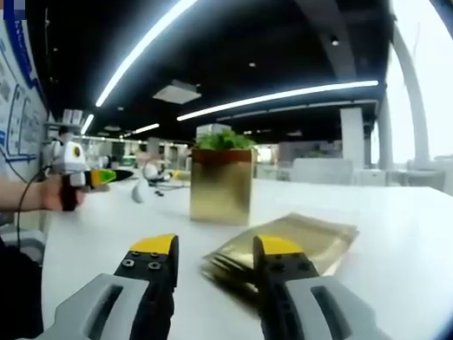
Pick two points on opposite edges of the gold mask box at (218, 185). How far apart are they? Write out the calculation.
Actual size ≈ 12.0 cm
Opposite edges: (190, 185), (251, 187)
Apparent size = √((251 - 190)² + (187 - 185)²) = 61 px
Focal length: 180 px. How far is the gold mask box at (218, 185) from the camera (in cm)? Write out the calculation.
Depth = focal length · actual size / apparent size = 180 · 12.0 / 61 = 35.4 cm
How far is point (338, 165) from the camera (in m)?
0.983
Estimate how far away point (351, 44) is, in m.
2.021
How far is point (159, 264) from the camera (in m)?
0.073
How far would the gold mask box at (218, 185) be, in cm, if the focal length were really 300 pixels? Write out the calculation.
Depth = focal length · actual size / apparent size = 300 · 12.0 / 61 = 59.0 cm
